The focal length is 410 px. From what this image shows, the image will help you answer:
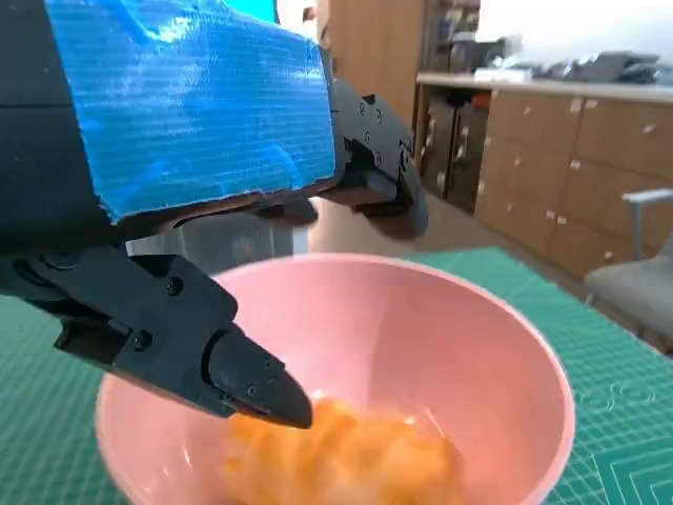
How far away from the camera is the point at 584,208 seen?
1.83 metres

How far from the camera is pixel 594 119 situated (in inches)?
68.71

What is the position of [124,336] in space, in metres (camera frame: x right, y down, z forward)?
(-0.039, 0.015, 0.075)

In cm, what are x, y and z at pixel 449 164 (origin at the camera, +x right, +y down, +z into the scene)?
(80.0, -63.3, 288.0)

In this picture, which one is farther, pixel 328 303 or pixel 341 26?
pixel 341 26

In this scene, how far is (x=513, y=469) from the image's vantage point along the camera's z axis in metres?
0.18

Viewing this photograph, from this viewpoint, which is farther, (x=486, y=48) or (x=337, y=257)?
(x=486, y=48)

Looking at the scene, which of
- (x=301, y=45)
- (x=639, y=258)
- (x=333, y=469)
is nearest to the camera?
(x=301, y=45)

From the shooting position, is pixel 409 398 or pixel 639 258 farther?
pixel 639 258

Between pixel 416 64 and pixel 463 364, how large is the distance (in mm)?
3405

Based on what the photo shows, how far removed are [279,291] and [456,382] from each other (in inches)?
4.77

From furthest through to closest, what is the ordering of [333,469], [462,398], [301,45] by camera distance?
1. [462,398]
2. [333,469]
3. [301,45]

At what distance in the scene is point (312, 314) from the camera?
27.5 cm

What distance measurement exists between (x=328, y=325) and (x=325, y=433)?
0.10m

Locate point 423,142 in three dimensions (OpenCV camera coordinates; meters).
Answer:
(0.681, -0.870, 3.183)

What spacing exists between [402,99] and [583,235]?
199.8 cm

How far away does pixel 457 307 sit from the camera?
250mm

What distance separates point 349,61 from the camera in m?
3.45

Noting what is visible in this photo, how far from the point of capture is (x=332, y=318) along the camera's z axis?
0.913 feet

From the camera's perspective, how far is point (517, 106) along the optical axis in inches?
85.22

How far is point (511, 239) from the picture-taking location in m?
2.29

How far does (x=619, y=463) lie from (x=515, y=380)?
0.10 metres

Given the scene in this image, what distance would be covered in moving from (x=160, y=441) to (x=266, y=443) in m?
0.04
